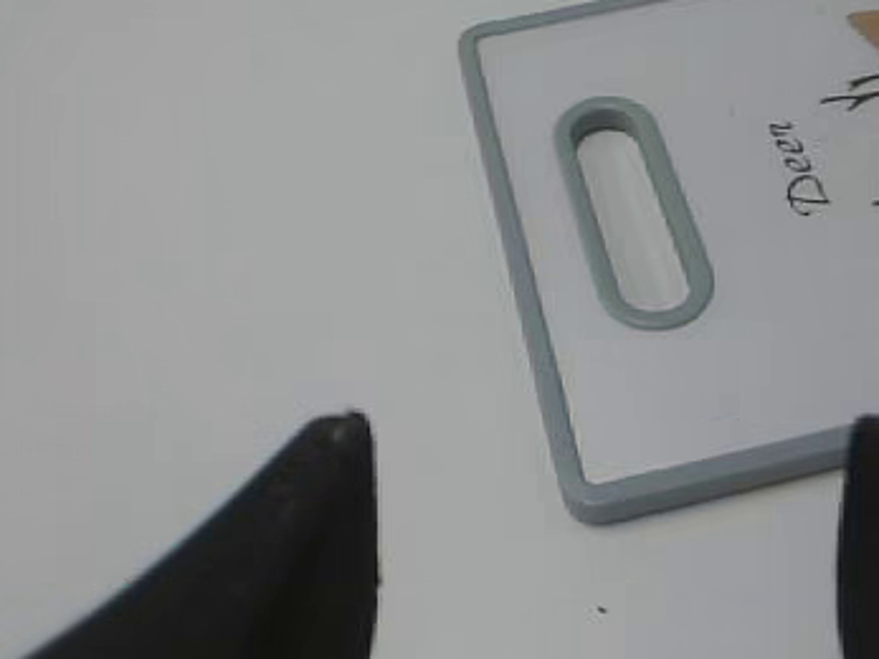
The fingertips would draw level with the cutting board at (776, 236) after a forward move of 30.5 cm.
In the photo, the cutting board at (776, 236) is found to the right of the gripper.
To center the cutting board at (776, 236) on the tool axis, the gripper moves 6.4 cm to the right and 10.2 cm down.
